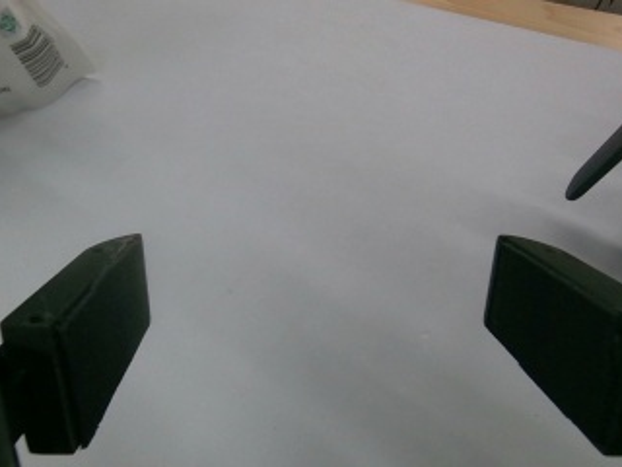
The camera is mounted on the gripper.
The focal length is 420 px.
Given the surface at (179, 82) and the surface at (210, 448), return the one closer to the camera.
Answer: The surface at (210, 448)
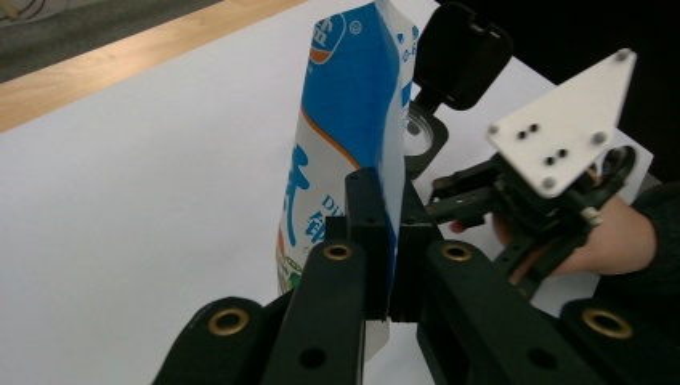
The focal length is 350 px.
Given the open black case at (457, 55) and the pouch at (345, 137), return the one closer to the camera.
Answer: The pouch
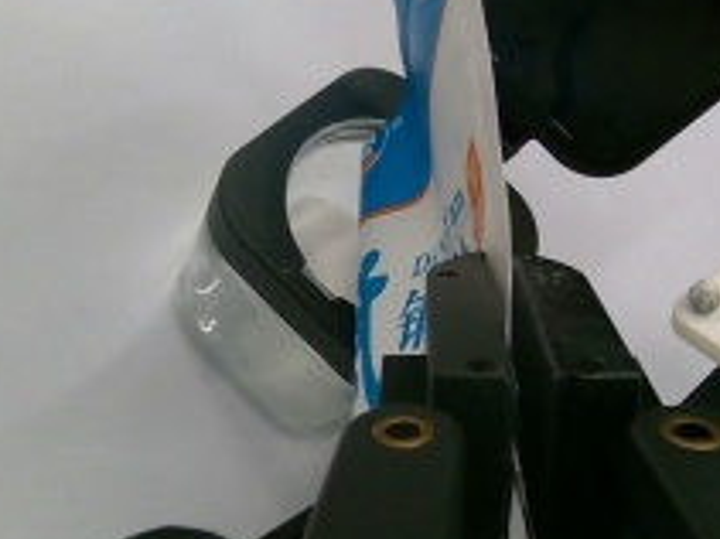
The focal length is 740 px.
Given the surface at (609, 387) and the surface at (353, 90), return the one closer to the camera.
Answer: The surface at (609, 387)
